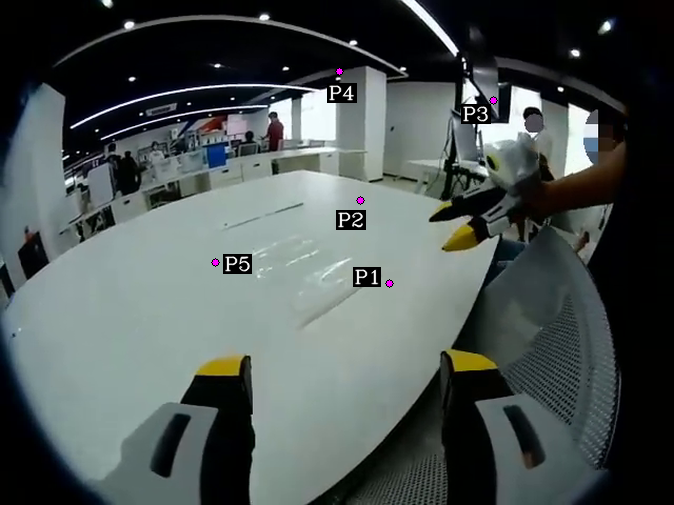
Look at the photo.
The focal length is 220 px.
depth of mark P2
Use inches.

30.6

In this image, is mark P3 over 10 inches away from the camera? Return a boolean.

true

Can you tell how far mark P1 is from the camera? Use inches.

14.5

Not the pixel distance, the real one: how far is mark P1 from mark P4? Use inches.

198.5

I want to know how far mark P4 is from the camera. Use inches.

140.6

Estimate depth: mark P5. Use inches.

16.0

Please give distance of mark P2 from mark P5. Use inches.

21.1

